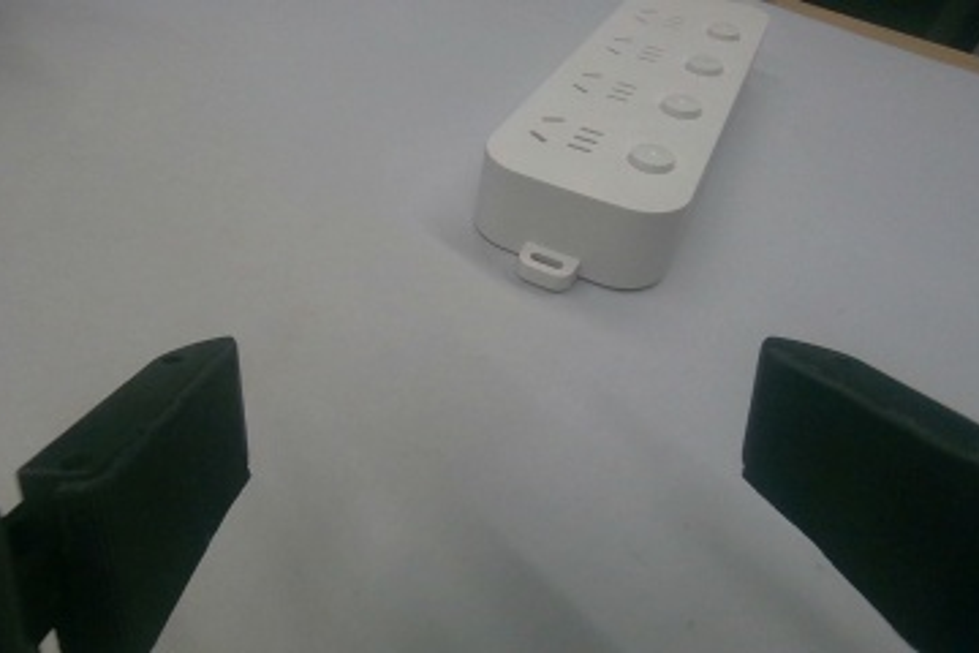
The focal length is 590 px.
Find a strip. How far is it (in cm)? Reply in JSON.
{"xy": [621, 134], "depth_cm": 19.8}
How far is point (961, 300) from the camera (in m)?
0.200
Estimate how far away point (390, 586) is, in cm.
12.6
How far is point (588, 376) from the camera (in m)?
0.168
